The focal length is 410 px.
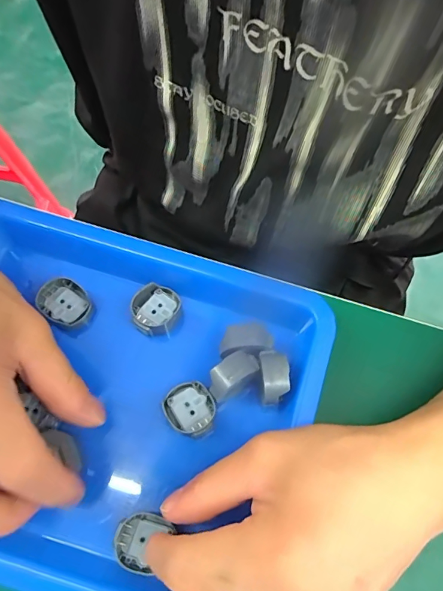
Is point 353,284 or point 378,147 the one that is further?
point 353,284

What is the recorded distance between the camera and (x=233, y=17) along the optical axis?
20.4 centimetres

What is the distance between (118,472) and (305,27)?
8.99 inches

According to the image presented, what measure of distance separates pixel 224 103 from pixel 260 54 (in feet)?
0.118

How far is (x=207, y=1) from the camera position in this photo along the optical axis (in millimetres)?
203

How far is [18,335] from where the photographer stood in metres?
0.176

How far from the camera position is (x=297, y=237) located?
0.279 metres

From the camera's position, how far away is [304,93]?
0.215 metres

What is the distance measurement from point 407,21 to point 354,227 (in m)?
0.107

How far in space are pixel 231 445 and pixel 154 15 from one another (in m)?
0.215

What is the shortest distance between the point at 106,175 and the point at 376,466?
0.363 meters

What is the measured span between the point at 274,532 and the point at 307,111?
0.640 ft

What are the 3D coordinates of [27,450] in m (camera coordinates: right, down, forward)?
(-0.074, 0.060, 0.155)

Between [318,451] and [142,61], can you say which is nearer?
[318,451]

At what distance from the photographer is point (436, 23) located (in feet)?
0.537

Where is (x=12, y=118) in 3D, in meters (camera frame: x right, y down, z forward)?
(-0.609, -0.506, 1.318)

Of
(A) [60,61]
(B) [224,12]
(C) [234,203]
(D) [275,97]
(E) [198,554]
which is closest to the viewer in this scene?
(E) [198,554]

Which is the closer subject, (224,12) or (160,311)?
(224,12)

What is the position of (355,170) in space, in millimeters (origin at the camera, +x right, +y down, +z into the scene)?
(76, -69, 236)

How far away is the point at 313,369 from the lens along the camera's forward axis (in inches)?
8.16

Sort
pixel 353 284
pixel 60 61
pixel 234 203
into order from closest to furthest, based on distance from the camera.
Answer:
pixel 234 203, pixel 353 284, pixel 60 61

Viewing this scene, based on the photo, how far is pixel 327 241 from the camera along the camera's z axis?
27.1 cm

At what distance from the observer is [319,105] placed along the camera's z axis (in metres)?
0.211
